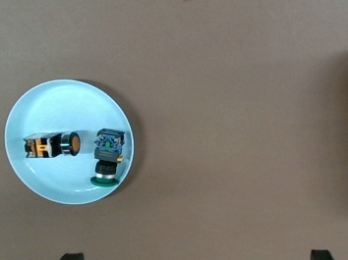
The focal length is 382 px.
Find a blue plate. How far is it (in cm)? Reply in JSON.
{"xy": [54, 185], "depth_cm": 56.8}
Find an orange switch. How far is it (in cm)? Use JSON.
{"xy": [51, 145], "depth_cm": 52.0}
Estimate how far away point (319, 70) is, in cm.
53.8
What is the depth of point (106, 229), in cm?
58.4
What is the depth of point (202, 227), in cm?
58.3
